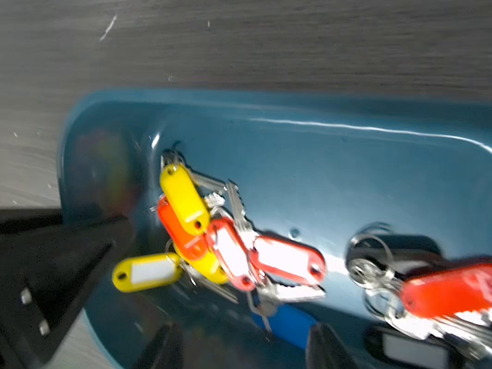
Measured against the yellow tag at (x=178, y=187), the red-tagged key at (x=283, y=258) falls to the right in the image.
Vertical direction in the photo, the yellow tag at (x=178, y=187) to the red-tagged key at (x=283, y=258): down.
